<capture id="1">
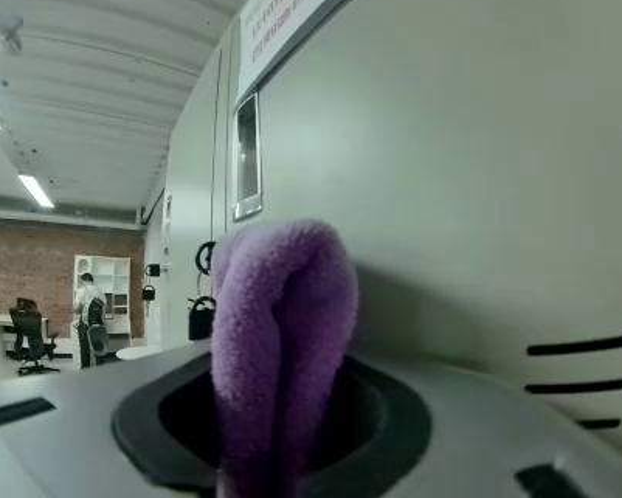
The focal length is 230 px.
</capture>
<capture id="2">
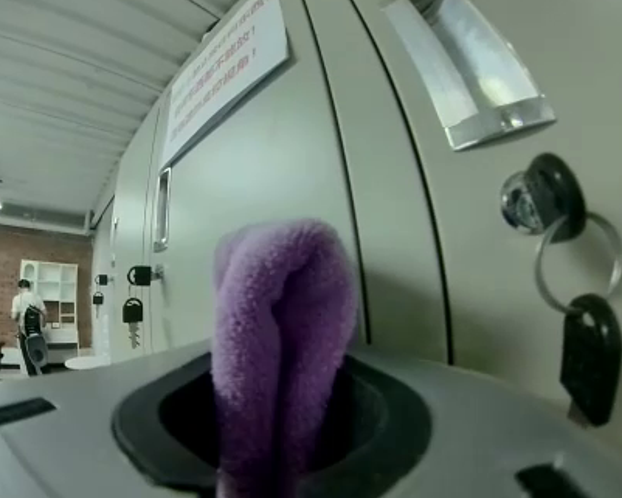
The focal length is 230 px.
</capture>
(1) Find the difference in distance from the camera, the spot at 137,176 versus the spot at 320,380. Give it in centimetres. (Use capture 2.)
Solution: My estimate is 24.5 cm.
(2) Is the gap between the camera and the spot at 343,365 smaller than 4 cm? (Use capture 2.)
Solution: No.
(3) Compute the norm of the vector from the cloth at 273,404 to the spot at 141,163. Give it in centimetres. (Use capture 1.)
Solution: Approximately 309.8 cm.
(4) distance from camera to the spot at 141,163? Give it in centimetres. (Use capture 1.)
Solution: Close to 221.6 cm.
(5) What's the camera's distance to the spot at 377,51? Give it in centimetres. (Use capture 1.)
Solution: Around 8.0 cm.
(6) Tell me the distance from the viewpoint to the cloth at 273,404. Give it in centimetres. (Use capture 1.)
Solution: Roughly 7.5 cm from the viewpoint.
